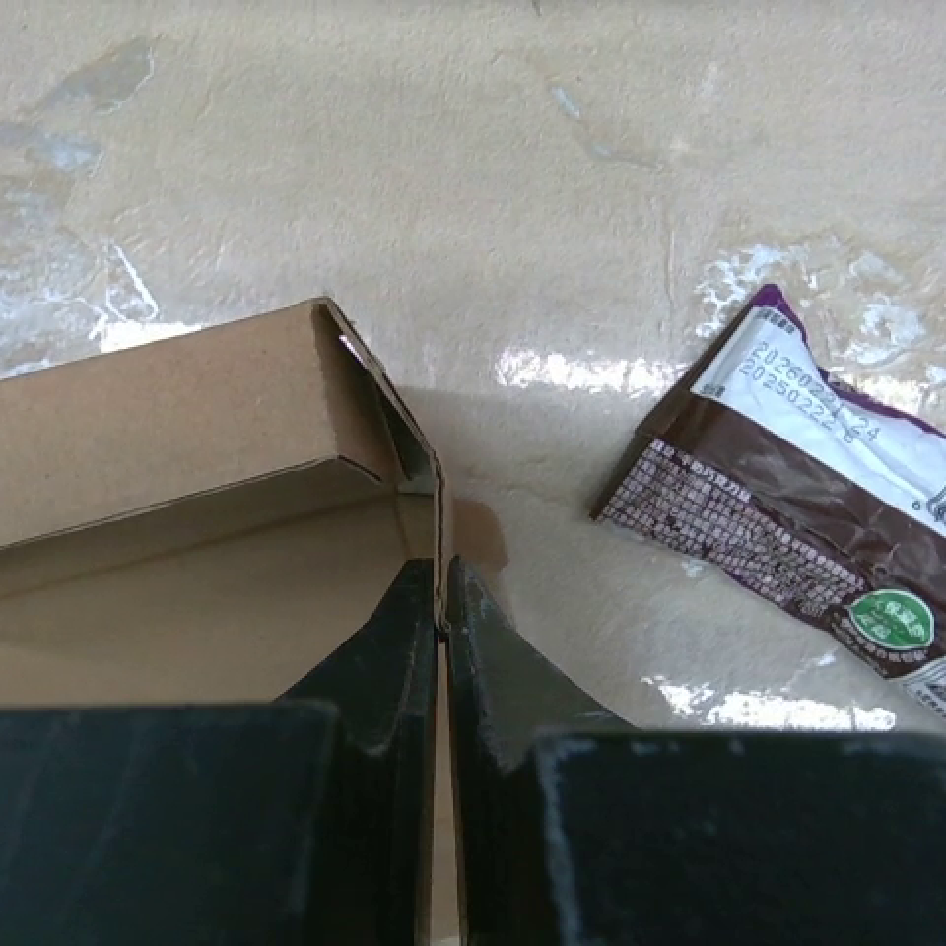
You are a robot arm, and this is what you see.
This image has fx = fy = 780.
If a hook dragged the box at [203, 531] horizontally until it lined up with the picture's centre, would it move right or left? Right
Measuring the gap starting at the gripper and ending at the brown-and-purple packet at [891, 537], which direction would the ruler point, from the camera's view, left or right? Right
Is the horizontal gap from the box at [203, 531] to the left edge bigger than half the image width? No
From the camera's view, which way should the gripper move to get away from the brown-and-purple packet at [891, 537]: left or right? Left
